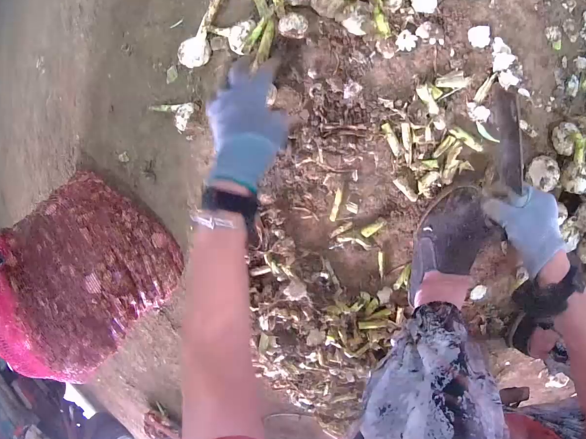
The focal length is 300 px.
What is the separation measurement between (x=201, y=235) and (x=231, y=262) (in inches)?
1.62

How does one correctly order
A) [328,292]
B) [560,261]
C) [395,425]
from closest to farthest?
[395,425], [560,261], [328,292]

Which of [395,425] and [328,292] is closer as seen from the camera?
[395,425]

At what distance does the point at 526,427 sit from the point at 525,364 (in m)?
0.397

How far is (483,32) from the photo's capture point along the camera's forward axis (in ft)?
1.009

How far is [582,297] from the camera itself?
0.193m

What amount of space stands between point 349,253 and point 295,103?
0.880 feet

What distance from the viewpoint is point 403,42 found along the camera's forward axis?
1.162 feet

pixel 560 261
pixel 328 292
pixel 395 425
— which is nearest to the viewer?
pixel 395 425

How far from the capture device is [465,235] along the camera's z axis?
411 mm

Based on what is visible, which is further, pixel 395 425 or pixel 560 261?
pixel 560 261

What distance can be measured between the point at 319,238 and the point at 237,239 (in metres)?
0.236

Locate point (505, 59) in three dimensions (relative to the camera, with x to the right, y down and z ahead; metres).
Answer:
(0.287, -0.234, 0.309)

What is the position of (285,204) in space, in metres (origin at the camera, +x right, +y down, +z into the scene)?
(-0.014, -0.025, 0.519)

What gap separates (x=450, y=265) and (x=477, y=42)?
0.352 meters

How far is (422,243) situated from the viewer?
437 mm

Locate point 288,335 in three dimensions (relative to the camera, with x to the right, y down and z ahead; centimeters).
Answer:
(-1.9, 23.2, 58.2)

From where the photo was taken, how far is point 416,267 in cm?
46.1

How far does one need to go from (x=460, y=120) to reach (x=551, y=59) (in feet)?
0.648

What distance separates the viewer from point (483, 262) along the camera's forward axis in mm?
466

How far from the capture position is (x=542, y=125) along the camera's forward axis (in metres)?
0.340

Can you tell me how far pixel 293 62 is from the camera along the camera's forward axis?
417mm
